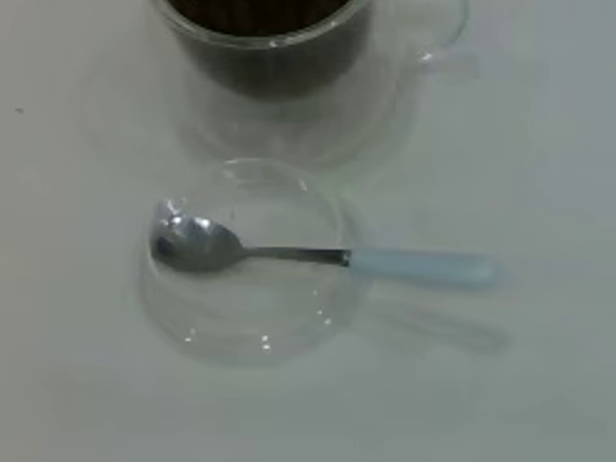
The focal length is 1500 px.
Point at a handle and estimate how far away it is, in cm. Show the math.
Position in the image: (441, 270)
Opposite edges: (349, 265), (495, 272)
Span in the image = sqrt((495 - 349)^2 + (272 - 265)^2) = 146 px
Real span ≈ 5.6 cm
Distance from the camera = focal length * real span / span in the image = 1500 * 5.6 / 146 = 57.5 cm
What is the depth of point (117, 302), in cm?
56.5
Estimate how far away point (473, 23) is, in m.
0.637
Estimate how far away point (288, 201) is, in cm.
58.9
